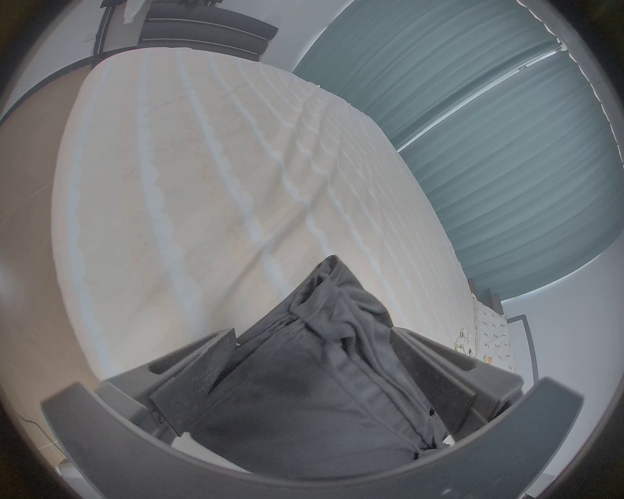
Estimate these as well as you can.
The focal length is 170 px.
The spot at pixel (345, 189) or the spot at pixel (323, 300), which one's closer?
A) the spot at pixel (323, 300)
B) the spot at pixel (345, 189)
A
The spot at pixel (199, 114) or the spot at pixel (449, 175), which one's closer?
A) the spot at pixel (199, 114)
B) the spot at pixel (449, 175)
A
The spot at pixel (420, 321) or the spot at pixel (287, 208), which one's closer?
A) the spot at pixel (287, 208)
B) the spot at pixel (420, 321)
A
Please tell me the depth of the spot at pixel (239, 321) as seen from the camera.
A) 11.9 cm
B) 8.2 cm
A
